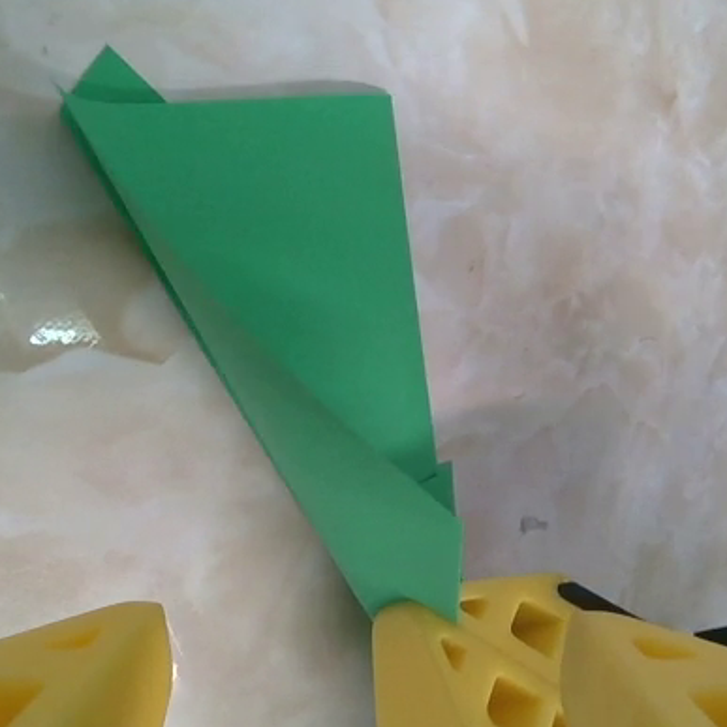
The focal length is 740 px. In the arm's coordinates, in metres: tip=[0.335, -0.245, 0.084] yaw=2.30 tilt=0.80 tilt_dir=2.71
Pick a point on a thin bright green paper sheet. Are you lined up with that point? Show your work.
Thin bright green paper sheet: at (265, 207)
Where the gripper would land, going straight down: (122, 504)
Error right in the picture ≈ 0.031 m
Error up in the picture ≈ 0.058 m
Picture right, in the arm's axes = (cos(yaw), sin(yaw)) = (cos(2.30), sin(2.30)) = (-0.666, 0.746)
Picture up, in the arm's axes = (-sin(yaw), cos(yaw)) = (-0.746, -0.666)
Move = error right × picture right + error up × picture up = 0.031 × (-0.666, 0.746) + 0.058 × (-0.746, -0.666) = (-0.064, -0.016) m
New position = tip + move = (0.335, -0.245) + (-0.064, -0.016) = (0.271, -0.261) m
Distance to move = √((-0.064)² + (-0.016)²) = 0.066 m
Lined up (within 0.02 m)? 0.066 ≥ 0.02, so no
